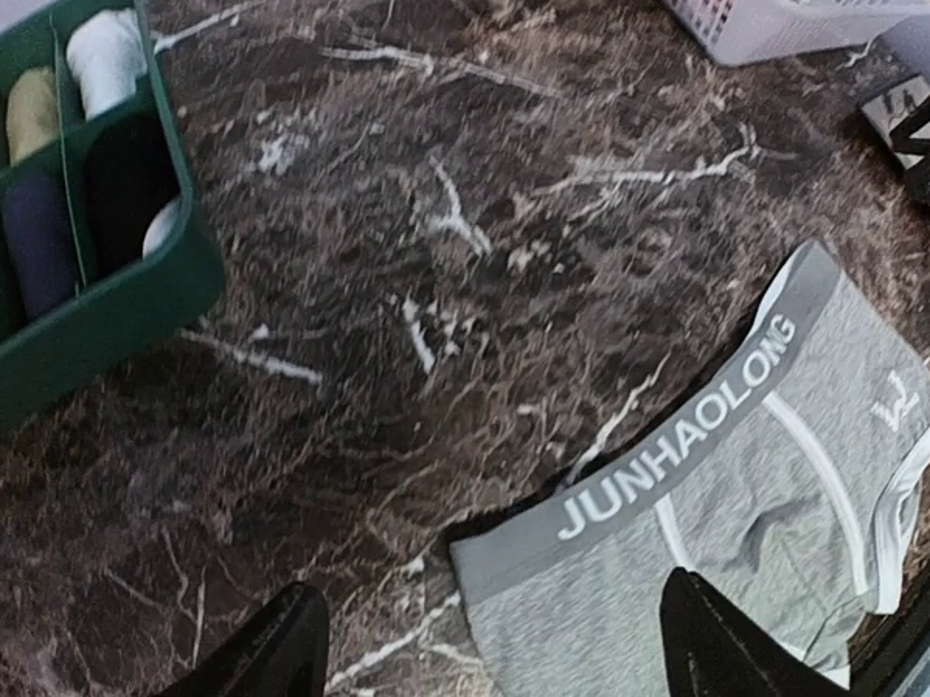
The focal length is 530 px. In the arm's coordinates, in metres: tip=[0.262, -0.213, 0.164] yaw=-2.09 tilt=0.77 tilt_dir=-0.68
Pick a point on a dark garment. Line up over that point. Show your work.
Dark garment: at (36, 211)
Spot straight below the gripper: (442, 549)
Gap right in the picture ≈ -0.217 m
Gap up in the picture ≈ 0.144 m
Picture right, in the arm's axes = (cos(yaw), sin(yaw)) = (cos(-2.09), sin(-2.09)) = (-0.496, -0.868)
Picture up, in the arm's axes = (-sin(yaw), cos(yaw)) = (0.868, -0.496)
Move = gap right × picture right + gap up × picture up = -0.217 × (-0.496, -0.868) + 0.144 × (0.868, -0.496) = (0.233, 0.117) m
Target = tip + move = (0.262, -0.213) + (0.233, 0.117) = (0.495, -0.096) m
Length of the move = √(0.233² + 0.117²) = 0.261 m
Lined up before moving (within 0.02 m)? 0.261 ≥ 0.02, so no
